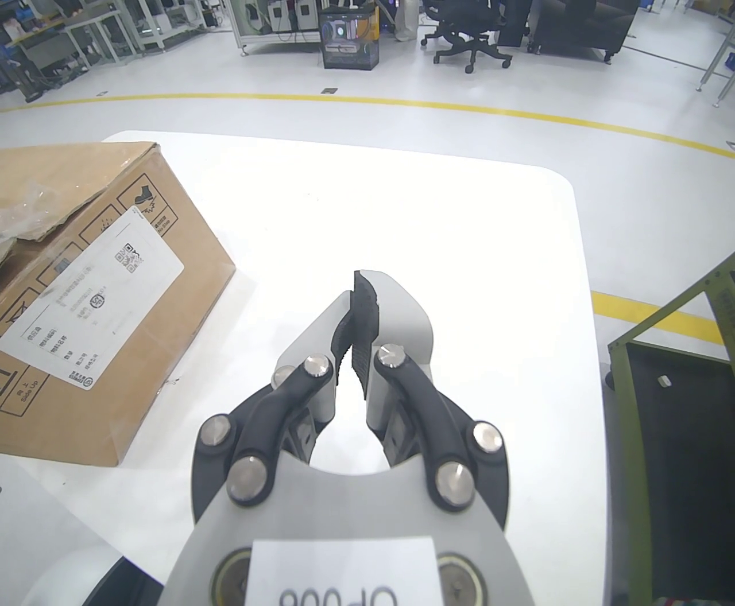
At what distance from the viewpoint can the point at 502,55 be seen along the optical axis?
81.92 inches

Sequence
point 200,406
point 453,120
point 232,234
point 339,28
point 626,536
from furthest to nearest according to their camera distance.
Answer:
1. point 339,28
2. point 453,120
3. point 626,536
4. point 232,234
5. point 200,406

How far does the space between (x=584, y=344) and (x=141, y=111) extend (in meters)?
3.303

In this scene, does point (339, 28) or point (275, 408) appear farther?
point (339, 28)

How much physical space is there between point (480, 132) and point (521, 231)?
161.0cm

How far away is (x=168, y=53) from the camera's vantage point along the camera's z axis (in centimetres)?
323.8

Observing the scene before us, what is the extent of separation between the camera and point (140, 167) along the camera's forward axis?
214mm

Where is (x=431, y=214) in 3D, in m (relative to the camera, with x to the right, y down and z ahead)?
(0.105, -0.112, 0.376)

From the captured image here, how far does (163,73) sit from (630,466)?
4.480 meters

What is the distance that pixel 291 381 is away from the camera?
0.081 m

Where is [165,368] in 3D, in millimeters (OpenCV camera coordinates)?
(-193, 73, 275)

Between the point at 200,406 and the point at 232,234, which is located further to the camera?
the point at 232,234

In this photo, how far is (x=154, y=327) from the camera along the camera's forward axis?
25.6 cm

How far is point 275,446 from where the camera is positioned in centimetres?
6.5

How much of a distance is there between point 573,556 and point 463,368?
157mm

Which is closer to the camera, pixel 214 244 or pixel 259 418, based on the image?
pixel 259 418

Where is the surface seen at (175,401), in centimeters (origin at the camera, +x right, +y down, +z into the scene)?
(-17.8, 10.5, 26.9)

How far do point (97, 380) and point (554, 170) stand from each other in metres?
1.824

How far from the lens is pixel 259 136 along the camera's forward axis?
1.759 m

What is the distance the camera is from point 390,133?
1.640 metres

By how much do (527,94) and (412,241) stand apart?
2312mm

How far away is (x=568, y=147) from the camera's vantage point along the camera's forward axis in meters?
1.439

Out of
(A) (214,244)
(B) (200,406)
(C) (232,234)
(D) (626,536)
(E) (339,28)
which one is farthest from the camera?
(E) (339,28)
